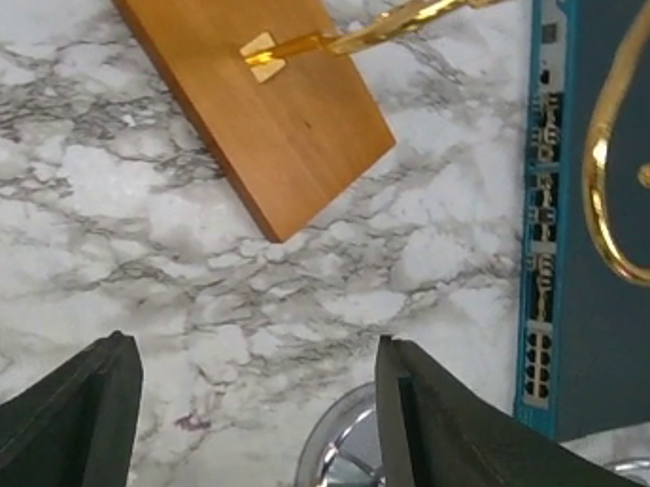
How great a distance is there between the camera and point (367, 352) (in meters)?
0.564

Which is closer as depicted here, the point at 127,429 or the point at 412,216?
the point at 127,429

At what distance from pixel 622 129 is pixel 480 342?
224mm

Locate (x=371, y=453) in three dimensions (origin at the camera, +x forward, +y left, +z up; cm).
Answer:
(54.4, -3.4, -15.5)

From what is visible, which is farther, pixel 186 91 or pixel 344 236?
pixel 344 236

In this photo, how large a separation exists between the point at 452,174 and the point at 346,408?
0.206 m

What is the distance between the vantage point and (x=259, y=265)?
507mm

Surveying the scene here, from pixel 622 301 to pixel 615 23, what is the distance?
0.240m

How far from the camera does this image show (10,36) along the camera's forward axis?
40.9 cm

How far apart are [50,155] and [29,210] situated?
3.4 cm

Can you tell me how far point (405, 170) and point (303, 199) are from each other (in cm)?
11.2

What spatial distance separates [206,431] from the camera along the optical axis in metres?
0.490

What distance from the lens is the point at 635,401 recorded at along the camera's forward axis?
0.685 m

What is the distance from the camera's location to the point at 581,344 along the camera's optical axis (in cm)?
63.7

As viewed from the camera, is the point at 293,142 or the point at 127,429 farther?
the point at 293,142

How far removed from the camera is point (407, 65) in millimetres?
573

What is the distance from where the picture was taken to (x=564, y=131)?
2.025ft

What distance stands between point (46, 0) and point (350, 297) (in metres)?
0.286

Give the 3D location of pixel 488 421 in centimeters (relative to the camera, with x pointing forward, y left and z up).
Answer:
(9.9, -2.2, -2.4)

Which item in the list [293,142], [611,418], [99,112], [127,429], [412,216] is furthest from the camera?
[611,418]

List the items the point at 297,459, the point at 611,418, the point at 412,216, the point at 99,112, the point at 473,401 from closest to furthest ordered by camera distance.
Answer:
the point at 473,401, the point at 99,112, the point at 297,459, the point at 412,216, the point at 611,418

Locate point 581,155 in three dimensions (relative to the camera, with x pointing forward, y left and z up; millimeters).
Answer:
(623, -211, 72)

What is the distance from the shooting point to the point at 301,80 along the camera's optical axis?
19.49 inches
